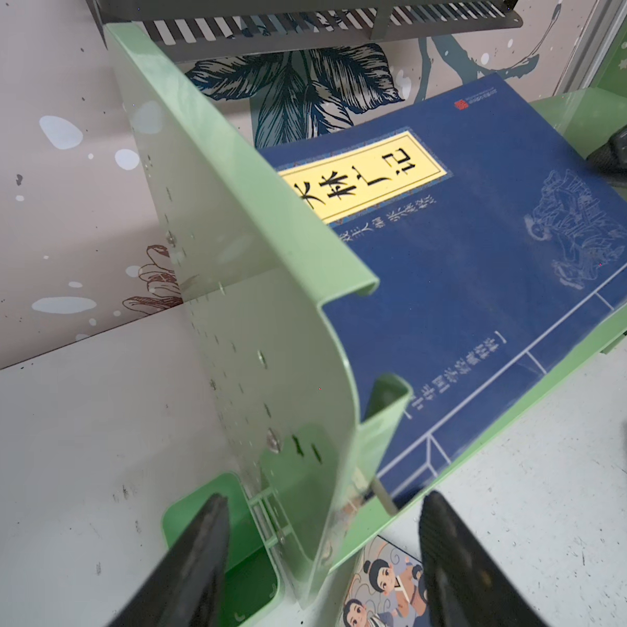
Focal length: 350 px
Q1. to point at the green cup at [245, 538] how must the gripper move in left right and up down
In millimeters, please. Reply in plain English.
A1. 68 mm left and 233 mm down, roughly.

Q2. How far forward of the tool tip is the green cup at [245, 538], along the tool axis? In millimeters, please. Reply in plain English.
A2. It's 138 mm.

